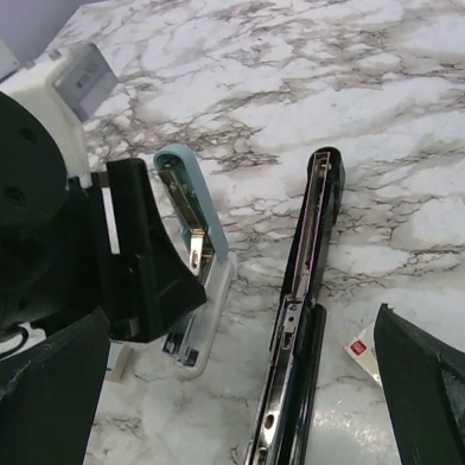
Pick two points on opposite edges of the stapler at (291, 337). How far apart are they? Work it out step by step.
True span ~ 3.7 cm
Edges: (271, 334), (322, 343)
Span in pixels = sqrt((322 - 271)**2 + (343 - 334)**2) = 52 px
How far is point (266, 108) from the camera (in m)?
0.493
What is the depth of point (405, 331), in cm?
12.2
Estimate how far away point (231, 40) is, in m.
0.585
